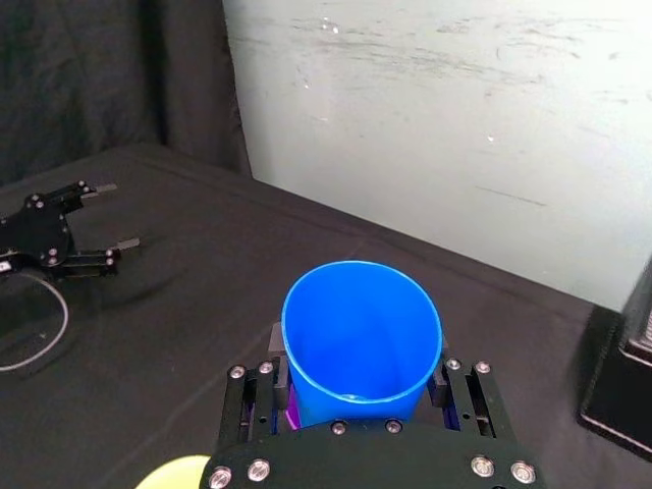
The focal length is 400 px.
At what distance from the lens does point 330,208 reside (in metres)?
0.568

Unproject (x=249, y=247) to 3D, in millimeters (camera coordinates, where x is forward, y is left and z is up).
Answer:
(506, 102, 5)

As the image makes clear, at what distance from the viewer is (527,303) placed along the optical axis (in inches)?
15.92

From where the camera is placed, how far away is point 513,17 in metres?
0.541

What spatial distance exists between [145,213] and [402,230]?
512 millimetres

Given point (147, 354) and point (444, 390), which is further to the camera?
point (147, 354)

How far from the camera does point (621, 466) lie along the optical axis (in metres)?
0.277

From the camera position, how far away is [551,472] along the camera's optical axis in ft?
0.903

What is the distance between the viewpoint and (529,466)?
0.365 feet

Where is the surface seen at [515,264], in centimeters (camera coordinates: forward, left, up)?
(72.6, -33.8, -2.4)

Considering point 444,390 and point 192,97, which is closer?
point 444,390

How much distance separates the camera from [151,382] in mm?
349

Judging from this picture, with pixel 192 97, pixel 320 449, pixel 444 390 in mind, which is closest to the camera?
pixel 320 449

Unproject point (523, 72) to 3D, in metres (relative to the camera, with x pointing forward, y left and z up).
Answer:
(0.566, -0.275, 0.254)

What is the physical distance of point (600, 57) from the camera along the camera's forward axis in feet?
1.649

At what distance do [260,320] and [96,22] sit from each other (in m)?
0.622

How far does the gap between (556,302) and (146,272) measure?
0.453 meters

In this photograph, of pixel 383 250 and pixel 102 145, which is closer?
pixel 383 250

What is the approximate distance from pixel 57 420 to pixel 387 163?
663mm

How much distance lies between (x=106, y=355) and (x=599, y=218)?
66.9 cm

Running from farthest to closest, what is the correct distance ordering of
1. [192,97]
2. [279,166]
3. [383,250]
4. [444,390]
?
[279,166] → [192,97] → [383,250] → [444,390]

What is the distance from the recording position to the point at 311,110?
2.830 feet

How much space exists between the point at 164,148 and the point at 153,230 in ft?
0.980
